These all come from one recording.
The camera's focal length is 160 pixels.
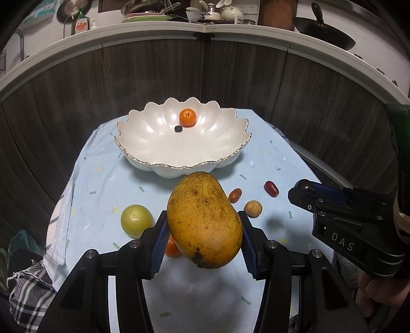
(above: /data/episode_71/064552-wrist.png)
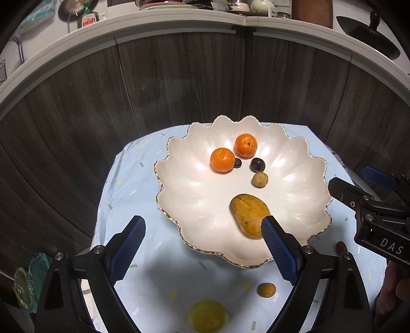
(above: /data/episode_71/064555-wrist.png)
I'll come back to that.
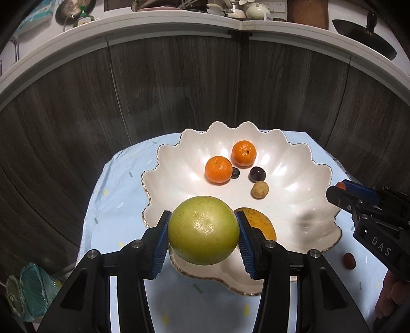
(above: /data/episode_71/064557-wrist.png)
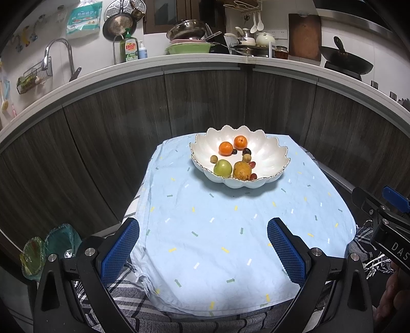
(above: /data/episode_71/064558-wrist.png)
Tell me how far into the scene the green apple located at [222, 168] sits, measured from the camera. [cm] 39.2
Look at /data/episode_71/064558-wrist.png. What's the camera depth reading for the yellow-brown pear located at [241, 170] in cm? 38.5
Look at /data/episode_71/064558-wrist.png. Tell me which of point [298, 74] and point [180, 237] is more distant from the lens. point [298, 74]
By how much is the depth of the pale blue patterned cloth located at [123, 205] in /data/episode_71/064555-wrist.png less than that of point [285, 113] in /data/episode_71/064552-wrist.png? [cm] 21.9
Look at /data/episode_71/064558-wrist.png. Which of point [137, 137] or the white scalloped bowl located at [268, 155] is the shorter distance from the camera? white scalloped bowl located at [268, 155]
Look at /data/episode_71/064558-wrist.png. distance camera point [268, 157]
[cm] 46.9
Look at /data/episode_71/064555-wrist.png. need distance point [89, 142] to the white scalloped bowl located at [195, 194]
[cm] 32.6
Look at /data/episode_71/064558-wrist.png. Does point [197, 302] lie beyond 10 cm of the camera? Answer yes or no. yes
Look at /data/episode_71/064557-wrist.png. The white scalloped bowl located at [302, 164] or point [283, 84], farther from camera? point [283, 84]
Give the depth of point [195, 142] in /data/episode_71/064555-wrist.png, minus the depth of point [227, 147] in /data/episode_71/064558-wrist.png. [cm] -18.5
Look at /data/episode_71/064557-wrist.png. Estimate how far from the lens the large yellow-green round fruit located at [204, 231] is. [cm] 7.9
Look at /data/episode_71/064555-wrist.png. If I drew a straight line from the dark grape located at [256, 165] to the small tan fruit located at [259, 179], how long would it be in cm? 3.4
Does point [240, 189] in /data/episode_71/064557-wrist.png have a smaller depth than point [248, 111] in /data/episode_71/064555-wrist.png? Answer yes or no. yes
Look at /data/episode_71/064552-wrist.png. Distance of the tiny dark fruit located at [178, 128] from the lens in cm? 38.3
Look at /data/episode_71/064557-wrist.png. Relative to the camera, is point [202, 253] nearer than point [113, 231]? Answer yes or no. yes
